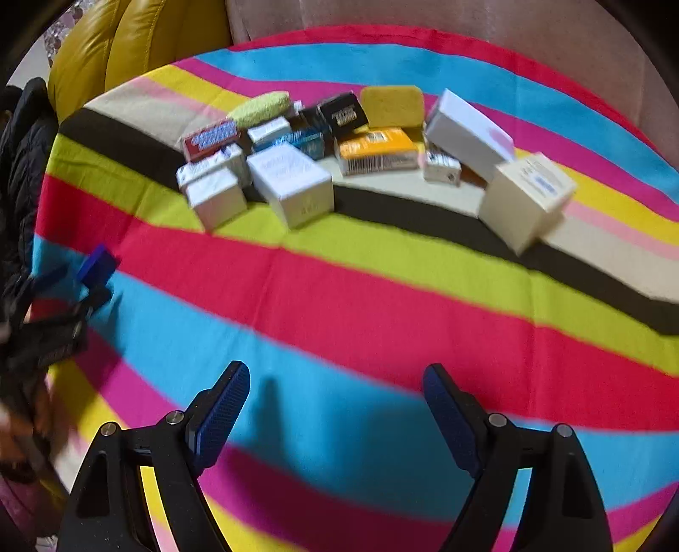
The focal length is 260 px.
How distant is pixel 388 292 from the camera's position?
154 millimetres

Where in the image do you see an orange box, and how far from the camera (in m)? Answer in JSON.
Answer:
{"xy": [377, 150], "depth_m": 0.200}

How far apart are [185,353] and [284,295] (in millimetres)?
76

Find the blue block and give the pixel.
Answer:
(96,262)

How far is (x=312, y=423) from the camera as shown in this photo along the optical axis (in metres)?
0.12

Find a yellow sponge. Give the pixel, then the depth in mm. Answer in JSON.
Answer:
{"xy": [393, 106], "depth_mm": 204}

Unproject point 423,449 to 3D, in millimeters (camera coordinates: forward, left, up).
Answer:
(106, -43, -77)

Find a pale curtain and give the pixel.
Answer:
(424,16)

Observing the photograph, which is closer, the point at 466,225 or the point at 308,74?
the point at 466,225

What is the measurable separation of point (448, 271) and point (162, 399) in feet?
0.66

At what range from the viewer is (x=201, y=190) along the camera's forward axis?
184 mm

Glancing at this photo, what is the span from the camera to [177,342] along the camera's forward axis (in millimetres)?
150

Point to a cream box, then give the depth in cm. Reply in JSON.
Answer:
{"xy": [526, 197], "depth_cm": 12.9}

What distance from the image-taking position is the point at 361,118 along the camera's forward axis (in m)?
0.20

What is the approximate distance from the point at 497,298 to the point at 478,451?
4.38 inches

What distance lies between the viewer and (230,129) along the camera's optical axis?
204 mm

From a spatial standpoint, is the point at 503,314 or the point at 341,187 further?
the point at 341,187

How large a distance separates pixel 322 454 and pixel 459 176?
0.23m

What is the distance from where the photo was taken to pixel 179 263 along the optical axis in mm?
187

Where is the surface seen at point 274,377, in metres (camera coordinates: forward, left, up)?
(0.133, 0.032, -0.047)

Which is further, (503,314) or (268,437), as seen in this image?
(503,314)

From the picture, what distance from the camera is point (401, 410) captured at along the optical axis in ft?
0.39
